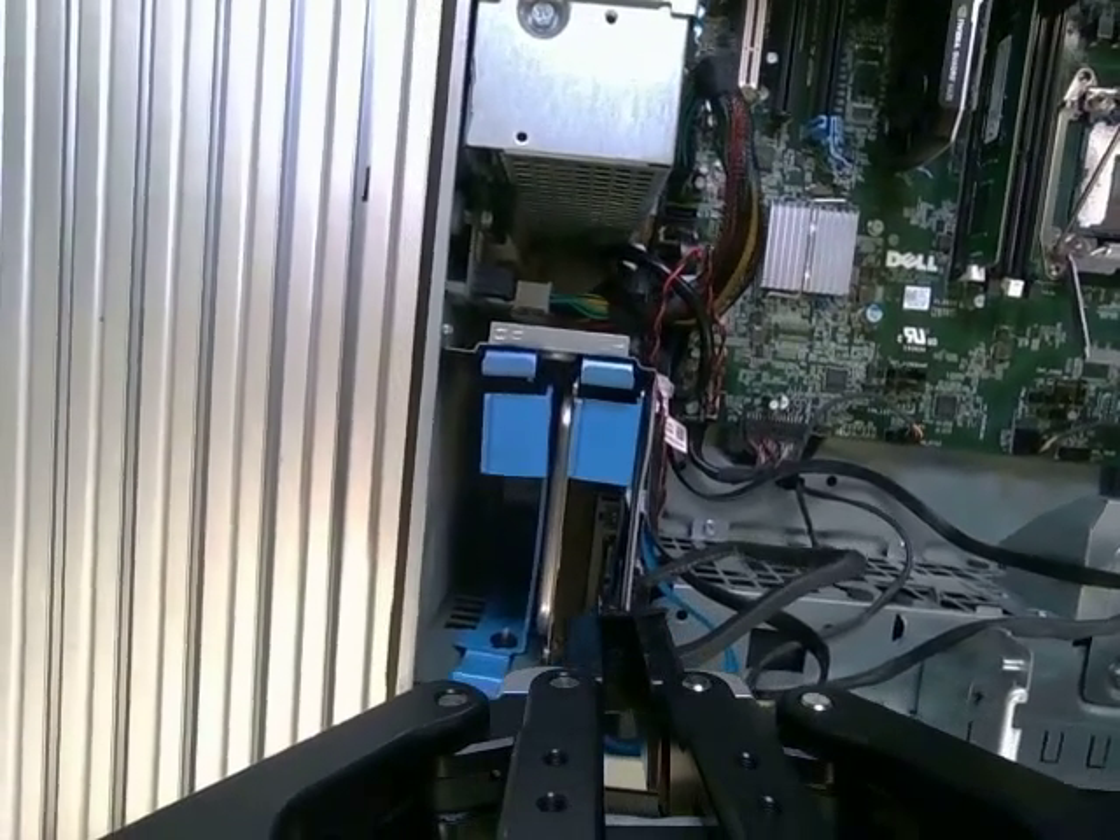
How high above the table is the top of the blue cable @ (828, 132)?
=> Approx. 3cm
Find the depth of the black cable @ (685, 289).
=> Approx. 28cm
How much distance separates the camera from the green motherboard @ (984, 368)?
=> Approx. 36cm
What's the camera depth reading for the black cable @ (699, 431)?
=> Approx. 36cm
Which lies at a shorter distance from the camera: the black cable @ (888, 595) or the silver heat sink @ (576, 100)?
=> The silver heat sink
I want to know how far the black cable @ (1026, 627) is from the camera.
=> Approx. 24cm
